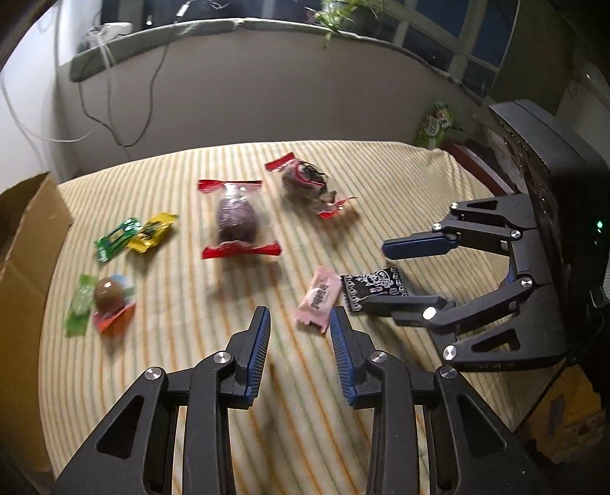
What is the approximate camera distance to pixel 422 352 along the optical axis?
5.55 inches

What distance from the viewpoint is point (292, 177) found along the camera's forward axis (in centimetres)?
19.8

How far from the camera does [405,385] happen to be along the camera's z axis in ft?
0.198

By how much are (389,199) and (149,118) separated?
57.0cm

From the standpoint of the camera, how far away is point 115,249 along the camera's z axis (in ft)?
0.481

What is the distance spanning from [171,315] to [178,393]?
0.277ft

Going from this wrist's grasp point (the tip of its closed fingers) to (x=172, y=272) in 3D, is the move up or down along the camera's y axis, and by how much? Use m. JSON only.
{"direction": "up", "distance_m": 0.021}

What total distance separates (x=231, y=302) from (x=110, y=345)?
3.70 inches

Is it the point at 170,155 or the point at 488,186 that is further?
the point at 488,186

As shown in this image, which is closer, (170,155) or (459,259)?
(459,259)

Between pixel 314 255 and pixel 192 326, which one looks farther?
pixel 314 255

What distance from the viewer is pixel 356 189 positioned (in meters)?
0.242

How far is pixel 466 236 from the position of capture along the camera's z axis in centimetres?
13.5

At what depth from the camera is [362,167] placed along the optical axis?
27.3cm

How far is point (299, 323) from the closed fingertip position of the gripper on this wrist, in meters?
0.018

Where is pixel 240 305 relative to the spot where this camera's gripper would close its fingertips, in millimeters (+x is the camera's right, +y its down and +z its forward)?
(-39, 0, 16)

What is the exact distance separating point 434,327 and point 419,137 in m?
0.936

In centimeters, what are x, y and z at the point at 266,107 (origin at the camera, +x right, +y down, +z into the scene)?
(-9.0, -38.4, 52.7)

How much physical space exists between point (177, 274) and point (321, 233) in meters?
0.119

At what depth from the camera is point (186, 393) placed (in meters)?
0.061

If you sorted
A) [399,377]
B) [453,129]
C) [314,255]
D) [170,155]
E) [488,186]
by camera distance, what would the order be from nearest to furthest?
[399,377] < [314,255] < [170,155] < [488,186] < [453,129]

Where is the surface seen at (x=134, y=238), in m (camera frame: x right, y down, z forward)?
(-0.131, -0.012, 0.151)

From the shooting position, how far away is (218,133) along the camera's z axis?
1.757ft

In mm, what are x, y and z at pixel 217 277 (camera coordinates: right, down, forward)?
(-58, 17, 156)

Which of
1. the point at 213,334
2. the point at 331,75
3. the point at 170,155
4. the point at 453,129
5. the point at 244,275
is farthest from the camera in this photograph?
the point at 453,129

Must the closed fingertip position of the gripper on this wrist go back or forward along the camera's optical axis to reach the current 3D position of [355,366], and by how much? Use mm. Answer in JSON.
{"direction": "back", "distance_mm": 57}

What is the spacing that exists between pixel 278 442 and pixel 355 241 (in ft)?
0.537
